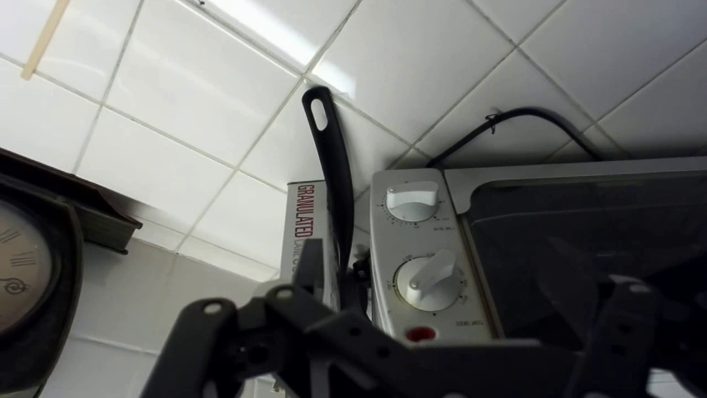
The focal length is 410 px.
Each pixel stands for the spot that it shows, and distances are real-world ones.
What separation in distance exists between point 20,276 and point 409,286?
10.67 inches

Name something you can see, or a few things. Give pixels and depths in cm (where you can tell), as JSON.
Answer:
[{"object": "white oven control panel", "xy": [414, 237], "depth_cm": 28.8}, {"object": "handle", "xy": [336, 160], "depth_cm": 32.7}, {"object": "upright rectangular white cardboard box", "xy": [304, 231]}]

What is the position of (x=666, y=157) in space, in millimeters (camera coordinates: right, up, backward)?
(278, 39, -364)

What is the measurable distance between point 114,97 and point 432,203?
0.250 m

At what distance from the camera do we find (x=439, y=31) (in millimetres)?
278

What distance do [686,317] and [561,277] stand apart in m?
0.037

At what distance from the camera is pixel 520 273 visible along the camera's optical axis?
11.07 inches

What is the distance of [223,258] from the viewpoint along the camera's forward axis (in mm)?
440

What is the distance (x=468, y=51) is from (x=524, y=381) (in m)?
0.254

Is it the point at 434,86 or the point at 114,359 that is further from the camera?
the point at 114,359

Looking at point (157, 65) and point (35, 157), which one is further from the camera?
point (35, 157)

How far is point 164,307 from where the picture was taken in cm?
39.1

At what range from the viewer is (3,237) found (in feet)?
0.955

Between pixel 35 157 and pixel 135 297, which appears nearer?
pixel 35 157

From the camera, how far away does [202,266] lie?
0.438 meters

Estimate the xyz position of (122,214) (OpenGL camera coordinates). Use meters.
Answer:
(-0.203, -0.012, -0.351)

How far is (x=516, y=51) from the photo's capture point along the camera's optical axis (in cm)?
29.0

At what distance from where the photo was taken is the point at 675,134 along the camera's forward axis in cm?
34.7
